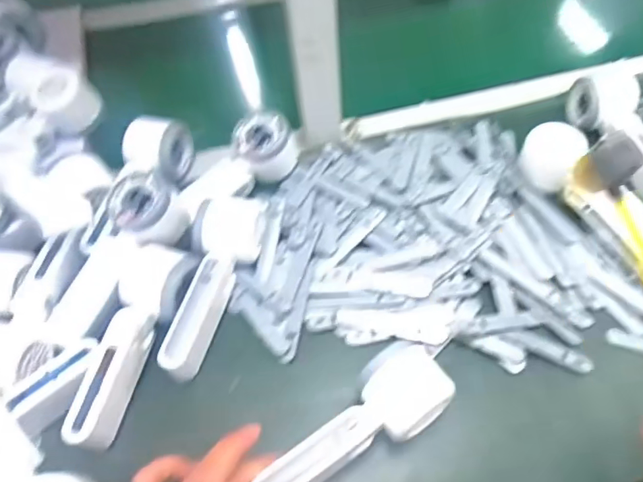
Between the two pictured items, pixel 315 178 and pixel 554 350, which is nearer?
pixel 554 350

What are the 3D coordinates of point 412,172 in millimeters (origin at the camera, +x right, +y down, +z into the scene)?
(95, -72, 536)

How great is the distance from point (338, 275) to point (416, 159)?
0.163 m

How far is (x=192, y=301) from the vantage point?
43.9 cm

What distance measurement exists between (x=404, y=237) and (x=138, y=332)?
248 millimetres

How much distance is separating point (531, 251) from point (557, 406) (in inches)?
5.64

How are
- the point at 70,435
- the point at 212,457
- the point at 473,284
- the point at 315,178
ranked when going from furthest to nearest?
the point at 315,178 > the point at 473,284 > the point at 70,435 > the point at 212,457

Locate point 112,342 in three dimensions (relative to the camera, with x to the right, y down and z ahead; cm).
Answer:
(-16.5, 8.1, 41.8)

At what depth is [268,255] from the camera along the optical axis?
50.0cm

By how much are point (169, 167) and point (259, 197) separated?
3.91 inches

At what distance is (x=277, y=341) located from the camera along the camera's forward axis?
0.445m

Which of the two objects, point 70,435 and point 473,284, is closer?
point 70,435

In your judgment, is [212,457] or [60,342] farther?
[60,342]

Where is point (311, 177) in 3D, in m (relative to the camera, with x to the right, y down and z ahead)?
(-0.011, -0.068, 0.550)

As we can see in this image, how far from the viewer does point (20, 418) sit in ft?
1.229

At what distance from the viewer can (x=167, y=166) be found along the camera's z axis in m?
0.535

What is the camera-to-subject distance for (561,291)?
1.518 ft

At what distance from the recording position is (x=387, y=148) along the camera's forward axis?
564 mm

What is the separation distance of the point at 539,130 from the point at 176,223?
371mm

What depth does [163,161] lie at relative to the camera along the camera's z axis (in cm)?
52.9

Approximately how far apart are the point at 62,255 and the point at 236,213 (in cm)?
15.7

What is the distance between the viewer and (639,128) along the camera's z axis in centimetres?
53.3

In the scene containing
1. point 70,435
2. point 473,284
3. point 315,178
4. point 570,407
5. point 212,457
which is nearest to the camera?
point 212,457
